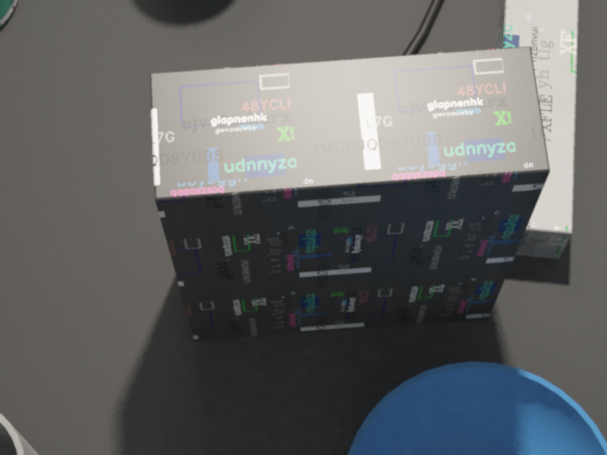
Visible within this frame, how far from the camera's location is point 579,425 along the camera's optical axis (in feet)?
2.337

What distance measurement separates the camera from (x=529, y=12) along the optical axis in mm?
795

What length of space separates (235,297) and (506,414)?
0.164 m

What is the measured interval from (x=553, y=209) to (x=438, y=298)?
85 millimetres

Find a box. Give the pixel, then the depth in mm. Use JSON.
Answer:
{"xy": [346, 189], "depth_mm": 574}

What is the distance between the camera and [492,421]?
73.9 centimetres

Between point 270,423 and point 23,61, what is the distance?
274 mm

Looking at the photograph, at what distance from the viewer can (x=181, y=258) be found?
0.637 metres

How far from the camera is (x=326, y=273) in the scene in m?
0.674

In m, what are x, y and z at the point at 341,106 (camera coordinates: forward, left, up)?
(0.584, -0.016, 0.052)

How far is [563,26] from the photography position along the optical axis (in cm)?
79.1

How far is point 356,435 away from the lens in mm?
703

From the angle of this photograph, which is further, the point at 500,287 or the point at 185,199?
the point at 500,287

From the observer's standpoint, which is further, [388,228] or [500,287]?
[500,287]

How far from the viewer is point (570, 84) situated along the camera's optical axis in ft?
2.552

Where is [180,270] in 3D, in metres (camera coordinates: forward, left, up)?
(0.653, 0.059, -0.021)

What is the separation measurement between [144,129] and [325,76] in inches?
9.85

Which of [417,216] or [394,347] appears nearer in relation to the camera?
[417,216]
